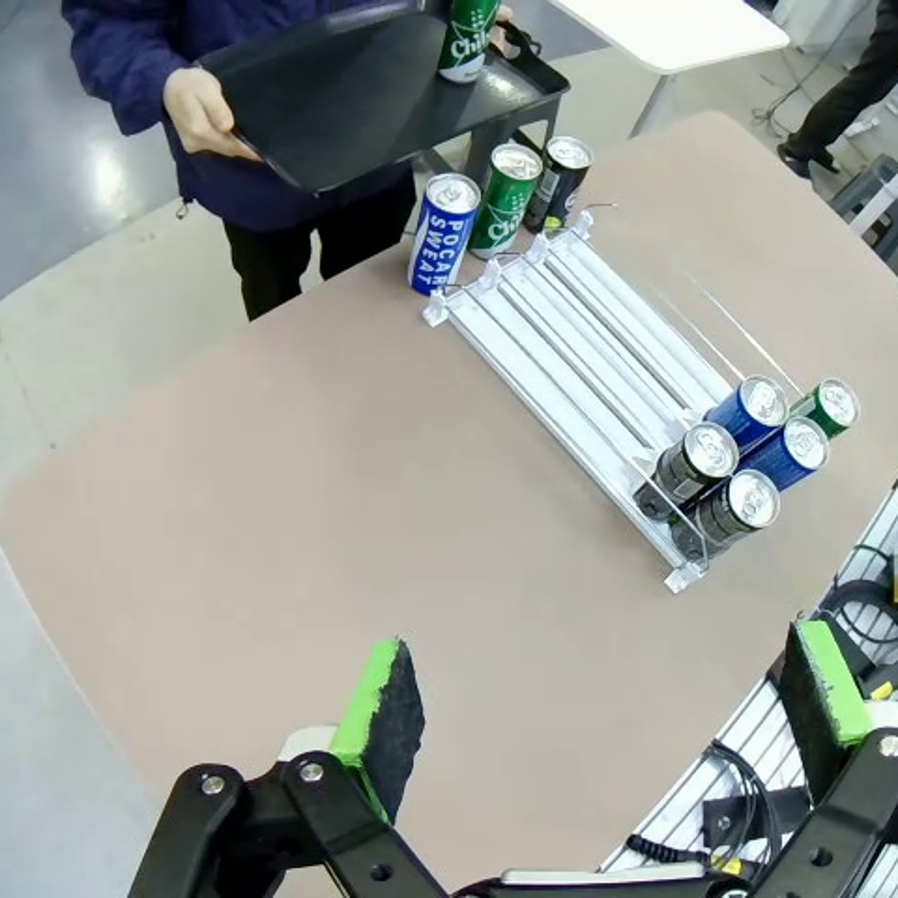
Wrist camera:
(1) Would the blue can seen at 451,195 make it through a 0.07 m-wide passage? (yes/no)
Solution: yes
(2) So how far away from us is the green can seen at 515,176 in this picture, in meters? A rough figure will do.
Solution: about 0.62 m
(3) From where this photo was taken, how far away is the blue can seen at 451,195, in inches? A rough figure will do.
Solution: about 23 in
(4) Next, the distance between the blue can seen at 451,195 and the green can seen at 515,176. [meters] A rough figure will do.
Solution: about 0.07 m
